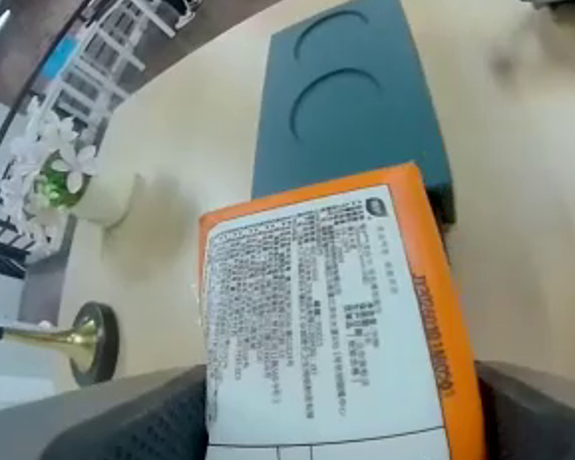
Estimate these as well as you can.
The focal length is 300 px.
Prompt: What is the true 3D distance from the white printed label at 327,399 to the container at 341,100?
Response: Measured point to point, the white printed label at 327,399 and the container at 341,100 are 8.3 in apart.

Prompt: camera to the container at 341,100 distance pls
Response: The camera's distance to the container at 341,100 comes out to 8.6 in.

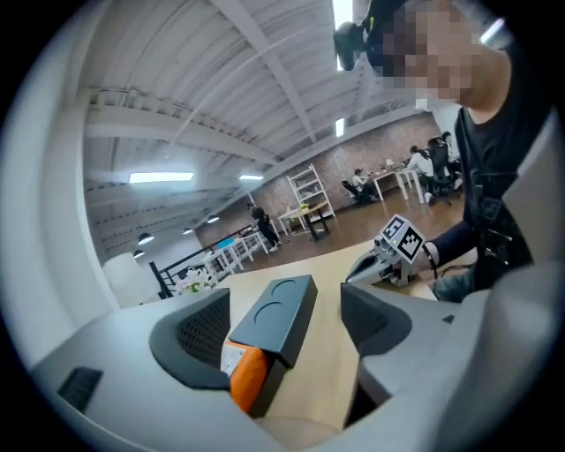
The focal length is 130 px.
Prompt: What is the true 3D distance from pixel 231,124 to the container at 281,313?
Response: Measured point to point, pixel 231,124 and the container at 281,313 are 105.2 in apart.

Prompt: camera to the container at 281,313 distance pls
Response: The camera's distance to the container at 281,313 comes out to 10.3 in.

